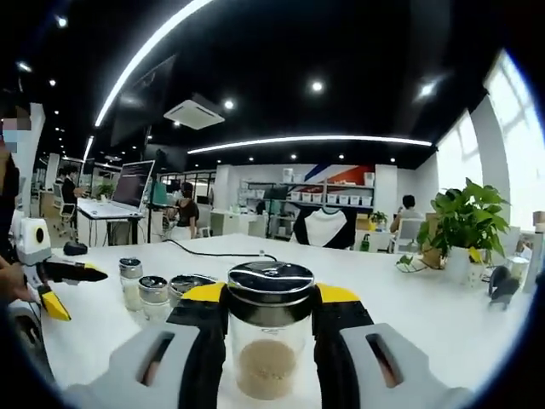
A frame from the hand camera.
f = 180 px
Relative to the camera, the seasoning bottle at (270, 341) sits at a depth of 8.0 centimetres.
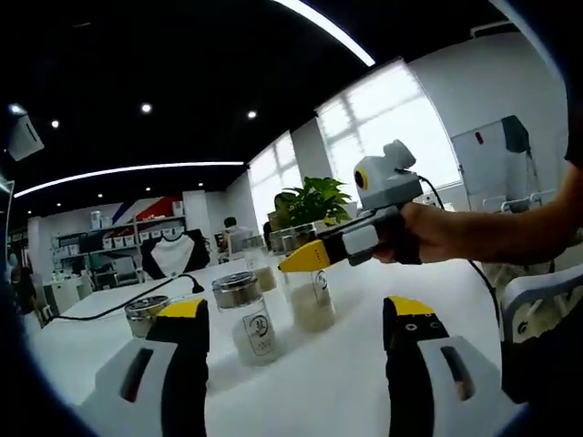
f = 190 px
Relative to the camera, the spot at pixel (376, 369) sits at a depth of 10.1 centimetres.
